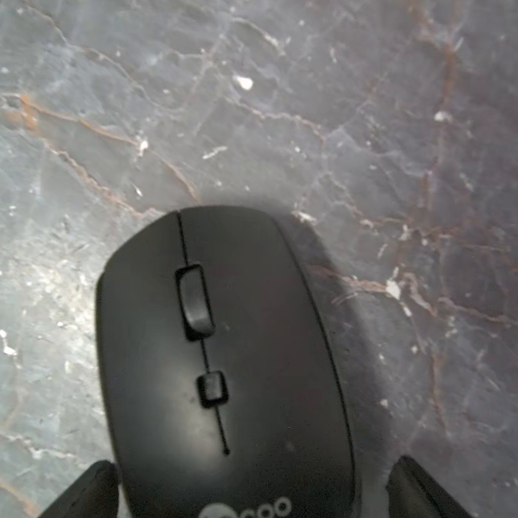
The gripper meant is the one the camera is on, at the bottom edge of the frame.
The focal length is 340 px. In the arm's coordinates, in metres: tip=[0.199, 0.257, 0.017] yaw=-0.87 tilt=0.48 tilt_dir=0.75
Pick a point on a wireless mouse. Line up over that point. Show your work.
Wireless mouse: pixel (224, 403)
Where the gripper would land: (254, 488)
Gap right in the image ≈ -0.007 m
Gap up in the image ≈ 0.028 m
Image right, in the arm's axes = (cos(yaw), sin(yaw)) = (cos(-0.87), sin(-0.87)) = (0.645, -0.764)
Image up, in the arm's axes = (-sin(yaw), cos(yaw)) = (0.764, 0.645)
Move = gap right × image right + gap up × image up = -0.007 × (0.645, -0.764) + 0.028 × (0.764, 0.645) = (0.017, 0.023) m
New position = tip + move = (0.199, 0.257) + (0.017, 0.023) = (0.216, 0.280) m
Length of the move = √(0.017² + 0.023²) = 0.029 m
Lined up already (within 0.02 m)? 0.029 ≥ 0.02, so no
